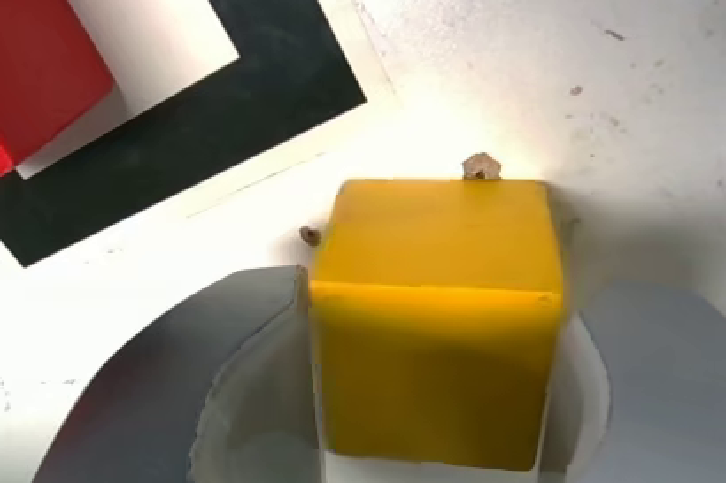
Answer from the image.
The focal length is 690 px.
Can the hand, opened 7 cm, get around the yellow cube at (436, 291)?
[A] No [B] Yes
B
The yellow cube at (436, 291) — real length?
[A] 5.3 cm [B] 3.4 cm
A
